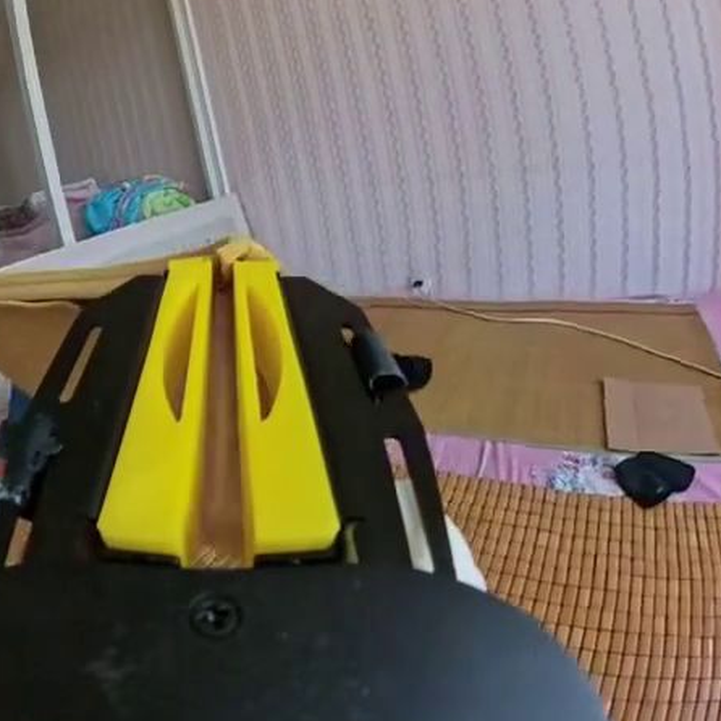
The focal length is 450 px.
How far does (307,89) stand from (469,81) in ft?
2.306

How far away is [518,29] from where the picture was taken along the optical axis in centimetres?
136.6

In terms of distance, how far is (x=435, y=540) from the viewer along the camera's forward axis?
7.1 centimetres

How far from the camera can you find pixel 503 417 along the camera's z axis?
118.1 centimetres

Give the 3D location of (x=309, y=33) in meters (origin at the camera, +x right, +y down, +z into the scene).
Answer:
(-0.138, -1.374, 1.611)

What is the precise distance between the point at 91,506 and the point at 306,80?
2067mm

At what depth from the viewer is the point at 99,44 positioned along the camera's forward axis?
1.472 m

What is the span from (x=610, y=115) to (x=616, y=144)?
0.340ft

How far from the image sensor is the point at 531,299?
1802 millimetres

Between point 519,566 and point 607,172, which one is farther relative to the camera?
point 607,172

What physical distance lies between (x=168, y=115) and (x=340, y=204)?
100.7cm

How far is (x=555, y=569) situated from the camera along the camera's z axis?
73.8 centimetres

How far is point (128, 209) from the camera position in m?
1.722

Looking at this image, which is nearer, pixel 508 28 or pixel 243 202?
pixel 508 28

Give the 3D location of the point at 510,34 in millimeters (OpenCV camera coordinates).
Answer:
(630, -1113, 1382)

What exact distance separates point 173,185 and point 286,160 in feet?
1.841

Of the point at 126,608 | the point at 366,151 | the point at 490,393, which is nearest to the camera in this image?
the point at 126,608

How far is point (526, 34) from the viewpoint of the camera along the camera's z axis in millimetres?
1364

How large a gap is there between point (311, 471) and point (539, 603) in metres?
0.780

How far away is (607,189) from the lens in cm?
153.5

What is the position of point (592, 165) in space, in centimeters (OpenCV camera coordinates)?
(89.1, -64.3, 151.4)

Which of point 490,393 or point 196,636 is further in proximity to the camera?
point 490,393

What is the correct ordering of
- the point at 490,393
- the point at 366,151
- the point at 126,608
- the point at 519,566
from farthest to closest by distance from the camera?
the point at 366,151, the point at 490,393, the point at 519,566, the point at 126,608
